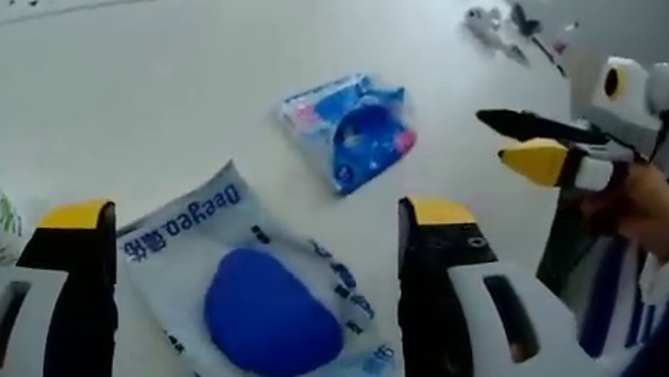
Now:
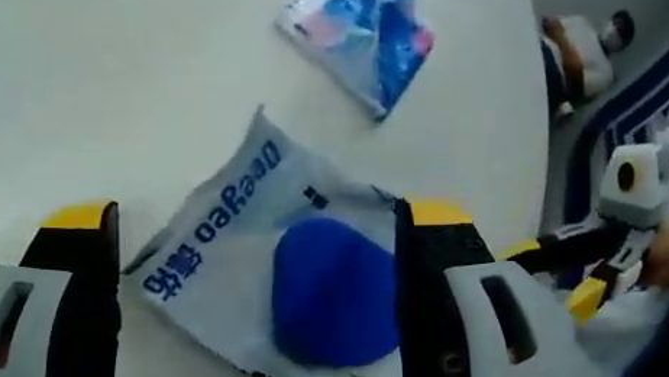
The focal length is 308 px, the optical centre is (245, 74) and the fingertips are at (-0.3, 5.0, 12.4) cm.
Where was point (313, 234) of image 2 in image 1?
[251, 262]
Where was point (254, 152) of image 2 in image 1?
[219, 188]
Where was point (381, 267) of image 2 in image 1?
[307, 303]
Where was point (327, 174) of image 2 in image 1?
[274, 221]
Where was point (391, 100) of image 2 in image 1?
[354, 184]
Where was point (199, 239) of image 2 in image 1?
[167, 231]
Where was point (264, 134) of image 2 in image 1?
[229, 179]
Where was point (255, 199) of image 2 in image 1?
[213, 219]
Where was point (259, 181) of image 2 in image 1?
[219, 208]
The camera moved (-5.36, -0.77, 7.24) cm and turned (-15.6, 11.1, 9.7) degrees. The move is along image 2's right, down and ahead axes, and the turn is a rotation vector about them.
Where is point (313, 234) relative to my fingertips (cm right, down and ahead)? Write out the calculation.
Same point in image 1: (251, 262)
Lens distortion: large, but it mostly cancels out here
Without the rotation = (251, 262) rotated by (15.6, -11.1, -9.7) degrees = (215, 164)
Disparity in x = 215 - 313 = -98 px
Pixels from centre = 215 - 245 = -30 px
Depth = (focal length * move right - pixels from centre * move ahead) / disparity = (308 * (-5.36) - (-30) * 7.24) / (-98) = (-1650.88 - (-217.2)) / (-98) = -1433.68 / (-98) = 14.6 cm
Right of the camera: about 3.6 cm
Down from the camera: about 8.5 cm
From the fingertips = (right, down, depth) - fingertips = (3.6, 8.5, 14.6) - (-0.3, 5.0, 12.4) = (3.9, 3.5, 2.2) cm
Would the fingertips close on that exact spot? no
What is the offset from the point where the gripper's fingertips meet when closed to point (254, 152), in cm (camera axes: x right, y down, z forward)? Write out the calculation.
Same point in image 1: (219, 188)
Lens distortion: small
Without the rotation = (219, 188) rotated by (15.6, -11.1, -9.7) degrees = (173, 109)
Disparity in x = 173 - 254 = -81 px
Pixels from centre = 173 - 245 = -72 px
Depth = (focal length * move right - pixels from centre * move ahead) / disparity = (308 * (-5.36) - (-72) * 7.24) / (-81) = (-1650.88 - (-521.28)) / (-81) = -1129.6 / (-81) = 13.9 cm
Right of the camera = (x - centre x) * depth / focal length = (254 - 245) * 13.9 / 308 = 0.4 cm
Down from the camera = (y - centre y) * depth / focal length = (152 - 74) * 13.9 / 308 = 3.5 cm
From the fingertips = (right, down, depth) - fingertips = (0.4, 3.5, 13.9) - (-0.3, 5.0, 12.4) = (0.7, -1.5, 1.5) cm
Would the fingertips close on that exact spot? no
